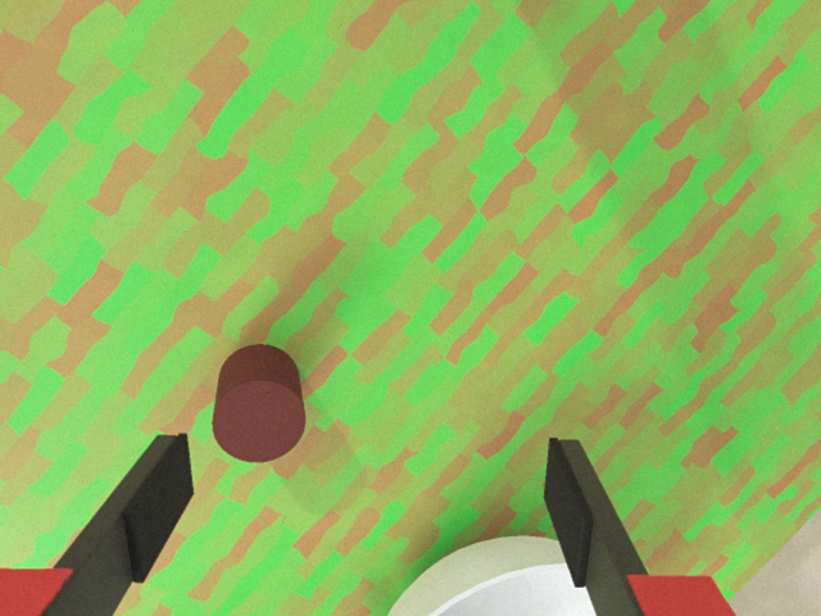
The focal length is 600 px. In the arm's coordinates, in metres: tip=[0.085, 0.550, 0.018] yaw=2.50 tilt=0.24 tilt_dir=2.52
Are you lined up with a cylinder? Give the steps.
Cylinder: at (258, 404)
Going straight down, the gripper lands at: (328, 336)
Gap right in the image ≈ -0.030 m
Gap up in the image ≈ -0.011 m
Image right, in the arm's axes = (cos(yaw), sin(yaw)) = (cos(2.50), sin(2.50)) = (-0.801, 0.598)
Image up, in the arm's axes = (-sin(yaw), cos(yaw)) = (-0.598, -0.801)
Move = gap right · image right + gap up · image up = -0.030 · (-0.801, 0.598) + (-0.011) · (-0.598, -0.801) = (0.031, -0.009) m
New position = tip + move = (0.085, 0.550) + (0.031, -0.009) = (0.116, 0.541) m
Length of the move = √(0.031² + (-0.009)²) = 0.032 m
Lined up (within 0.02 m)? 0.032 ≥ 0.02, so no
